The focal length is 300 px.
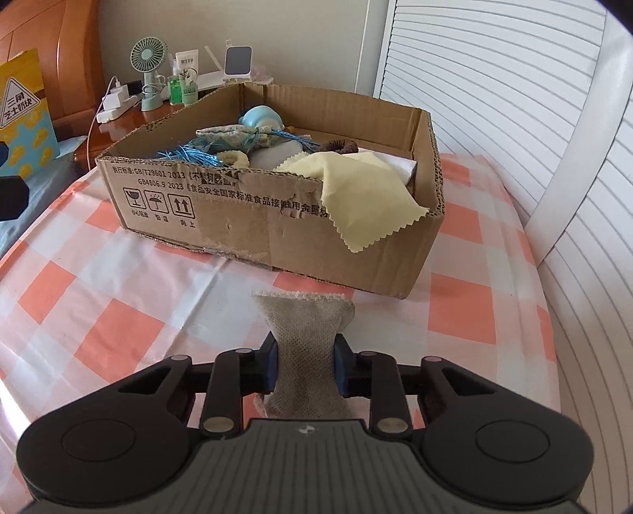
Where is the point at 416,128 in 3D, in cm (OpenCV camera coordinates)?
(13.3, -17.8, 32.0)

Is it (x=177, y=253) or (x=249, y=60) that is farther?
(x=249, y=60)

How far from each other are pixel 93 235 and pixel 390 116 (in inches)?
14.02

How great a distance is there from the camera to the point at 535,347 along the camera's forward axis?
0.173 m

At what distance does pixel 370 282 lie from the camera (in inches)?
7.42

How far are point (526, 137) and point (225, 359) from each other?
44.6 cm

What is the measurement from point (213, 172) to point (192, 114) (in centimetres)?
17.3

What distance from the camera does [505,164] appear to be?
1.164 ft

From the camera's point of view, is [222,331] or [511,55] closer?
[222,331]

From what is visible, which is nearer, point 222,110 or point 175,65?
point 222,110

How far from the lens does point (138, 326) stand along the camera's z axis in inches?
6.78

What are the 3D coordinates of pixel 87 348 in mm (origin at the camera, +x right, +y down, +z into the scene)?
(-153, 54, 156)

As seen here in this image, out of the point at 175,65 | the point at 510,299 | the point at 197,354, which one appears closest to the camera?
the point at 197,354

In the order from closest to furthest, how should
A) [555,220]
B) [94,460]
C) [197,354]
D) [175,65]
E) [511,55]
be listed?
[94,460] → [197,354] → [555,220] → [511,55] → [175,65]

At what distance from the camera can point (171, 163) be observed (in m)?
0.161

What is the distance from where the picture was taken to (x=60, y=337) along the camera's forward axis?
15.7 centimetres

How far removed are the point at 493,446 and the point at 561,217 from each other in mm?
316

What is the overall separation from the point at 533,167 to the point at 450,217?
18.9 cm

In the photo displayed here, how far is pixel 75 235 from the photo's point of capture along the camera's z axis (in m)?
0.225

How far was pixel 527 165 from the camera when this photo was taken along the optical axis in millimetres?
309

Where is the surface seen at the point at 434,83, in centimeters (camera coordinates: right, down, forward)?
(27.0, -40.5, 50.0)

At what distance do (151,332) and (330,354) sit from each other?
0.117 metres

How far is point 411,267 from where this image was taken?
0.169m
